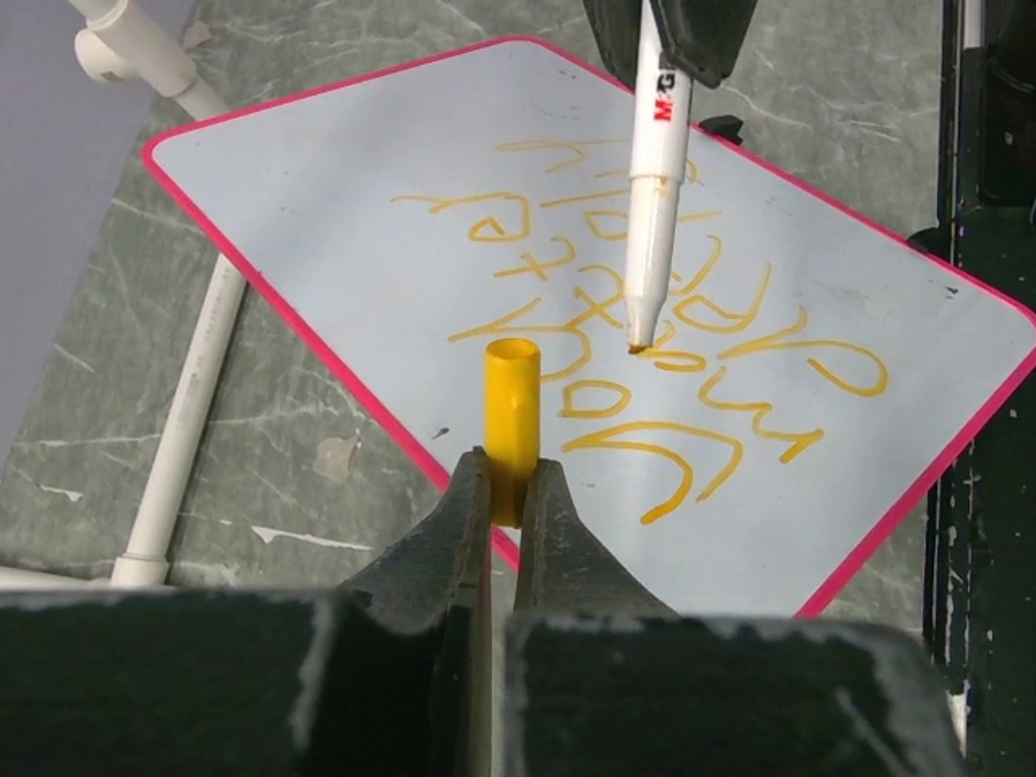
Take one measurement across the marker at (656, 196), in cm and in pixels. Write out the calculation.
Real span ≈ 4.9 cm
Endpoints: (647, 346), (665, 60)
Span in pixels = √((665 - 647)² + (346 - 60)²) = 287 px
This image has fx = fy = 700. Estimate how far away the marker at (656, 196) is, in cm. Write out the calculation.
Distance = focal length · real span / span in pixels = 700 · 4.9 / 287 = 12.0 cm
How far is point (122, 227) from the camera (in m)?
0.647
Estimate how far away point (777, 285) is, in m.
0.356
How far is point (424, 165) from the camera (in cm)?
40.1
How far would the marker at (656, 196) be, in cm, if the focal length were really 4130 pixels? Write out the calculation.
Distance = focal length · real span / span in pixels = 4130 · 4.9 / 287 = 70.5 cm
